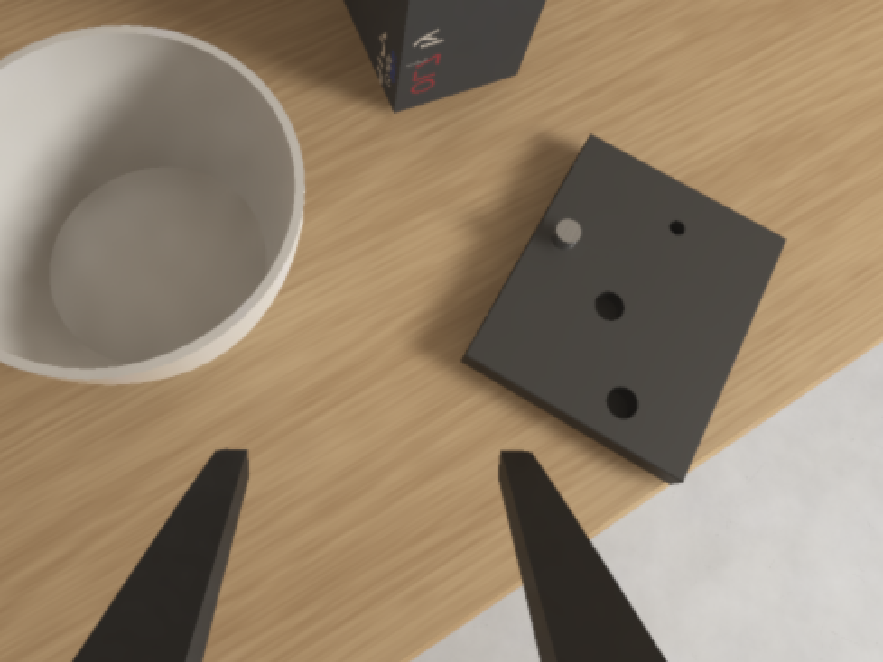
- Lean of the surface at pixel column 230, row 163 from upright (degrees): 17 degrees
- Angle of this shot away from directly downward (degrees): 17 degrees
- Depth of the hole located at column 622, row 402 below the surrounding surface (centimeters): 1.0 cm
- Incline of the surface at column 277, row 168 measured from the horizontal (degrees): 79 degrees
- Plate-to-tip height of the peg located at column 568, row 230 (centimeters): 0.7 cm
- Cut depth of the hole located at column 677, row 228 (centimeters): 0.7 cm
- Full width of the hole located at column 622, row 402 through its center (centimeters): 1.1 cm
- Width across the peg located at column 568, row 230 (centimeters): 0.9 cm
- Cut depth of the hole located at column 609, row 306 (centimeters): 0.8 cm
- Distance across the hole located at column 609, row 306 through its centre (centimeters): 1.1 cm
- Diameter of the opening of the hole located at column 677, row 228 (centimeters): 0.6 cm
